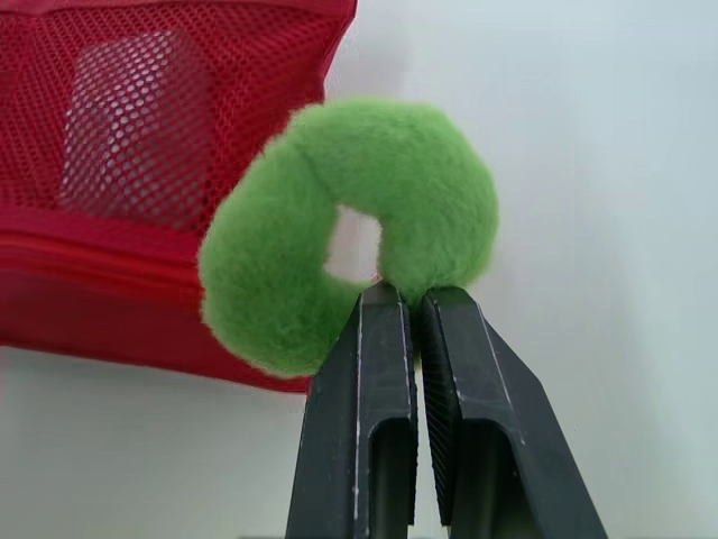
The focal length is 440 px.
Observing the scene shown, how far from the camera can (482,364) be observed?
64 mm

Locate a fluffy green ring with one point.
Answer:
(415,168)

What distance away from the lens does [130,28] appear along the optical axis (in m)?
0.172

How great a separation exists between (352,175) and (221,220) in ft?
0.092

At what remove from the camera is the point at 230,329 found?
0.290ft

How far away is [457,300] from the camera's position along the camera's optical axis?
0.260ft

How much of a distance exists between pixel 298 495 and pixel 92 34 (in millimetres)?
202

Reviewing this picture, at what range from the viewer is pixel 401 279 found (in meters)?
0.087

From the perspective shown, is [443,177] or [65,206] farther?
[65,206]

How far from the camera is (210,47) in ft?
0.545

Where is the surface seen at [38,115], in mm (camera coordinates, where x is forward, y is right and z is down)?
(171, -126, -61)

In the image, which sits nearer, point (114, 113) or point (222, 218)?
point (222, 218)

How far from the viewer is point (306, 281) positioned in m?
0.089

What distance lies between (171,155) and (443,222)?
110mm

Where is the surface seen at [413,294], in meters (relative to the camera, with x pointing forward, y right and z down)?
(0.086, 0.011, 0.005)

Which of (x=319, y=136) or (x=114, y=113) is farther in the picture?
(x=114, y=113)

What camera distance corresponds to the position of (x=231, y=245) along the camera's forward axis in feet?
0.281
